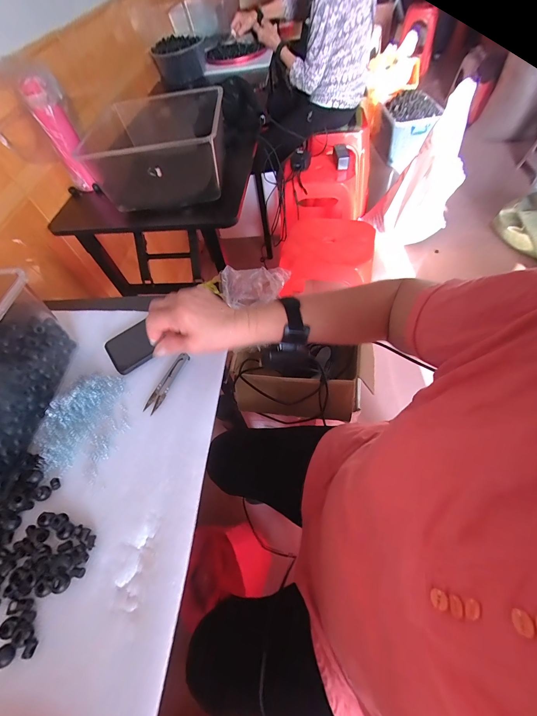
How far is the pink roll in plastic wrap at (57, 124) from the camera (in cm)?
71.5
